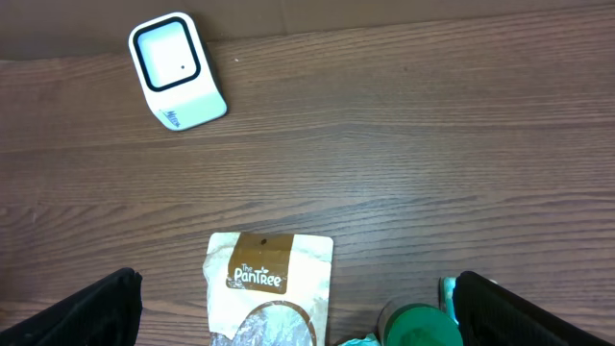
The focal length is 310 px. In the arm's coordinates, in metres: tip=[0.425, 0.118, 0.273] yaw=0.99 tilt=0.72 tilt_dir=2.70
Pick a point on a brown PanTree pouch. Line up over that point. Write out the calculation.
Brown PanTree pouch: at (265, 269)
Where the gripper would land: (332, 270)
Offset right in the picture ≈ -0.072 m
Offset up in the picture ≈ 0.000 m
Picture right, in the arm's axes = (cos(yaw), sin(yaw)) = (cos(0.99), sin(0.99)) = (0.549, 0.836)
Picture up, in the arm's axes = (-sin(yaw), cos(yaw)) = (-0.836, 0.549)
Move = offset right × picture right + offset up × picture up = -0.072 × (0.549, 0.836) + 0.000 × (-0.836, 0.549) = (-0.040, -0.060) m
Goal = tip + move = (0.425, 0.118) + (-0.040, -0.060) = (0.385, 0.058) m
Length of the move = √((-0.040)² + (-0.060)²) = 0.072 m
Lined up to begin with (within 0.02 m)? 0.072 ≥ 0.02, so no
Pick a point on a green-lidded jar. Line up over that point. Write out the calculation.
Green-lidded jar: at (415, 325)
Where the gripper would land: (332, 270)
Offset right in the picture ≈ 0.070 m
Offset up in the picture ≈ -0.043 m
Picture right, in the arm's axes = (cos(yaw), sin(yaw)) = (cos(0.99), sin(0.99)) = (0.549, 0.836)
Picture up, in the arm's axes = (-sin(yaw), cos(yaw)) = (-0.836, 0.549)
Move = offset right × picture right + offset up × picture up = 0.070 × (0.549, 0.836) + (-0.043) × (-0.836, 0.549) = (0.074, 0.035) m
Goal = tip + move = (0.425, 0.118) + (0.074, 0.035) = (0.499, 0.153) m
Length of the move = √(0.074² + 0.035²) = 0.082 m
Lined up to begin with (within 0.02 m)? 0.082 ≥ 0.02, so no
